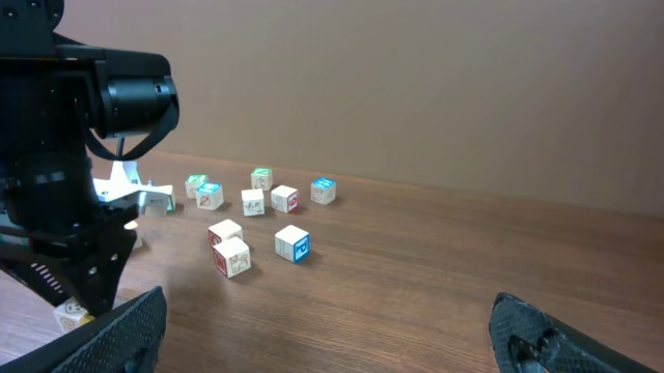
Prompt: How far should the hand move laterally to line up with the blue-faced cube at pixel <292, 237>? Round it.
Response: 5 cm to the left.

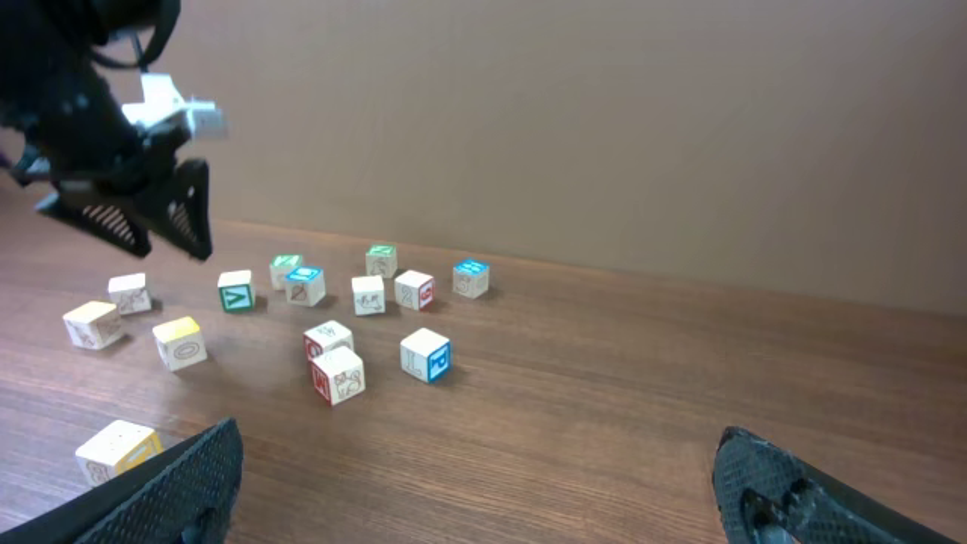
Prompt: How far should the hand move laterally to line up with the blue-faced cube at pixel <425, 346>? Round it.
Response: 5 cm to the left.

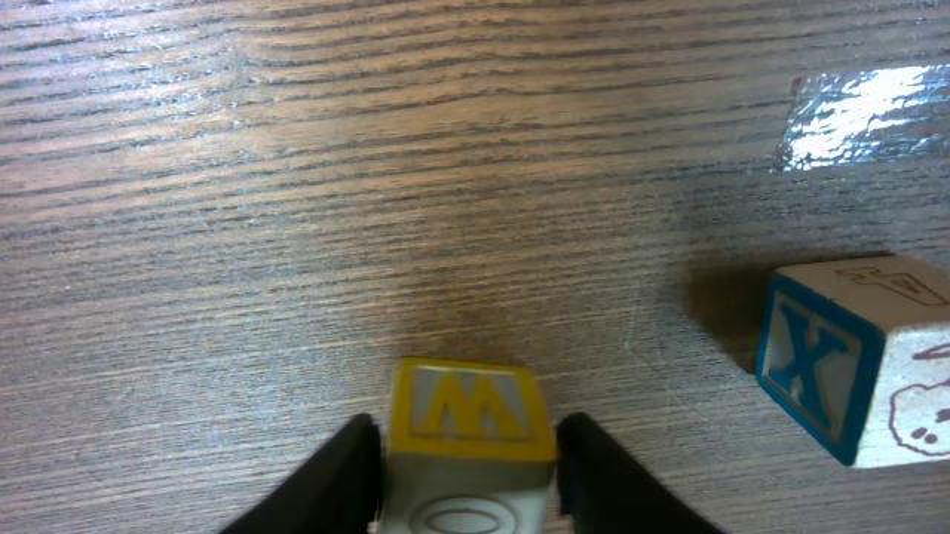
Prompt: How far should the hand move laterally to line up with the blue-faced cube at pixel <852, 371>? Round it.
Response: 7 cm to the right.

